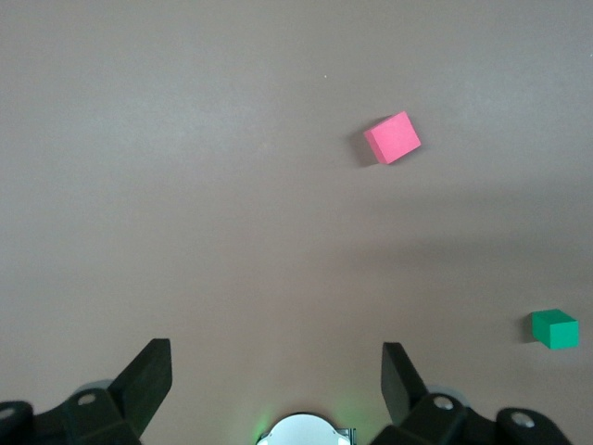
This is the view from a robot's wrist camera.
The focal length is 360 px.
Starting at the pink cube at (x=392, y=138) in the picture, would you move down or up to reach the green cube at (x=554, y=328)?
down
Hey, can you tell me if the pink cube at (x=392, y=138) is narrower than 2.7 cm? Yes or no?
no
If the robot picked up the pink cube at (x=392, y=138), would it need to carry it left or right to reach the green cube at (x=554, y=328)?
right
